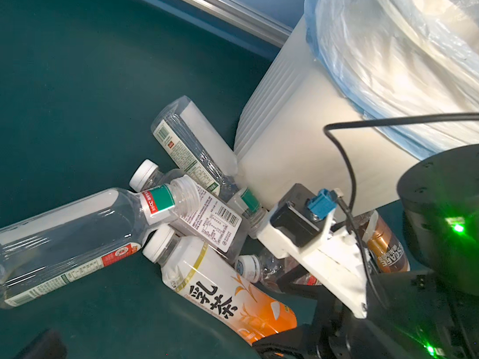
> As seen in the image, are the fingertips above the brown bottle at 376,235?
no
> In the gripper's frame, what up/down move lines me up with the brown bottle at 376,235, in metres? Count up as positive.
-0.193
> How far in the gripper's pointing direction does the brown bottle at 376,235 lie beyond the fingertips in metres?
0.287
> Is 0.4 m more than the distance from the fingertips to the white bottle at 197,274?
yes
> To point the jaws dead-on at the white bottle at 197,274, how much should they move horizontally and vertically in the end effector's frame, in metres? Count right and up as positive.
[-0.004, -0.141]
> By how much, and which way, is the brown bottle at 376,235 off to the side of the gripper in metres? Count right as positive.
0.262
